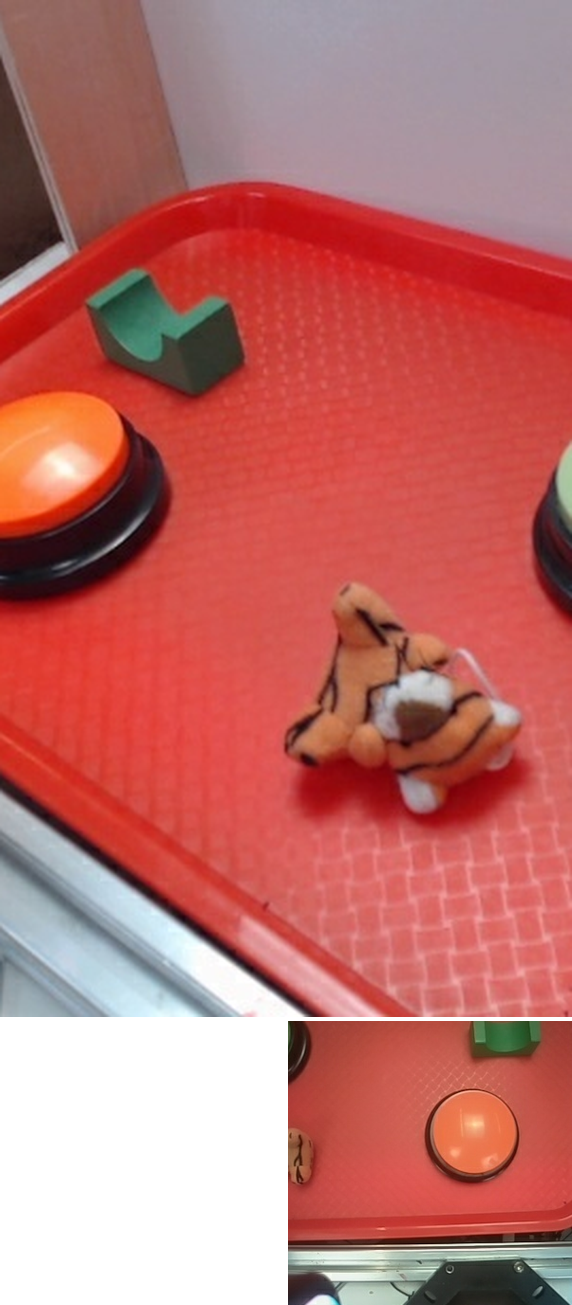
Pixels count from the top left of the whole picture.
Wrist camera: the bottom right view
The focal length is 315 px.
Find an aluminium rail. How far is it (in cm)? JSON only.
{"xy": [362, 1255], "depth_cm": 31.6}
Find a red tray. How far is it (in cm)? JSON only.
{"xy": [390, 1213], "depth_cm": 31.7}
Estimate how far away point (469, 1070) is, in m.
0.321
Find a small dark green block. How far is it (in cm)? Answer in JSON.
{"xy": [506, 1032], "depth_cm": 30.9}
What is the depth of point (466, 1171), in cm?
30.0
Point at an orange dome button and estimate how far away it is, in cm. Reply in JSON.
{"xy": [474, 1132], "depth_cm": 29.9}
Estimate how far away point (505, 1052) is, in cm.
31.2
